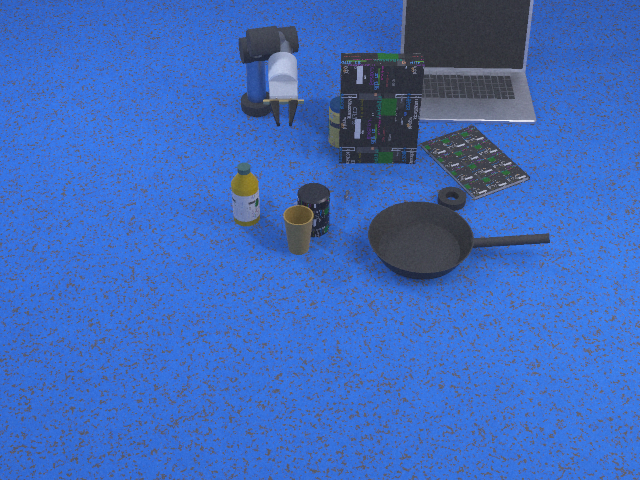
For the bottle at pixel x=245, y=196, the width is 0.06 meters.
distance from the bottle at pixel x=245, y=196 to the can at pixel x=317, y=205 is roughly 0.17 meters
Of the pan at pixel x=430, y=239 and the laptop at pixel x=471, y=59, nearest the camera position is the pan.
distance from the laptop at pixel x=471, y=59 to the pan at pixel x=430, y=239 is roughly 0.72 meters
